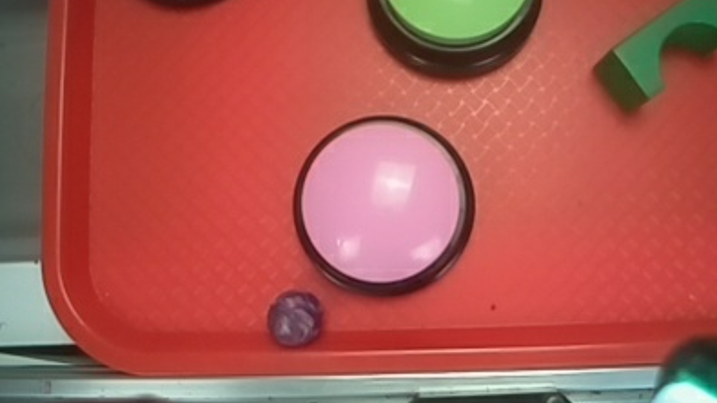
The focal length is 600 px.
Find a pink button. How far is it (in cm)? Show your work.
Pixel: (380, 202)
Endpoints: (294, 206), (471, 206)
Size in the image = 471 - 294 = 177 px
Physical size ≈ 8.0 cm
Distance from the camera = focal length × physical size / size in the image = 600 × 8.0 / 177 = 27.1 cm
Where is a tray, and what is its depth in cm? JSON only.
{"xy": [173, 209], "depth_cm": 30.1}
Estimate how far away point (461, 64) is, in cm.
29.2
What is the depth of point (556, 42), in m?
0.31
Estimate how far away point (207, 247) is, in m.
0.30
